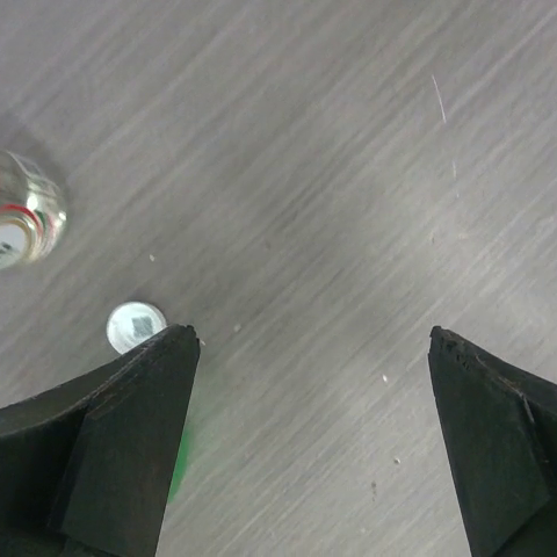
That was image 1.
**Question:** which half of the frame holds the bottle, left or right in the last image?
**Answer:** left

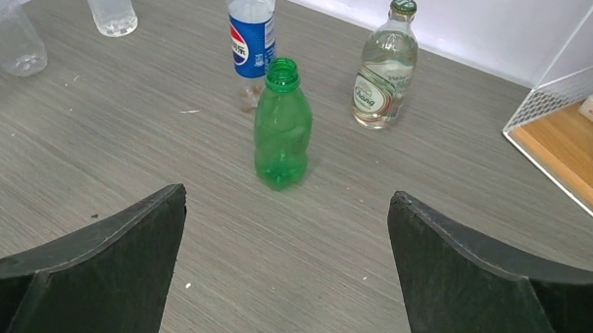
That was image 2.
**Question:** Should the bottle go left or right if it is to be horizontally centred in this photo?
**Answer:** left

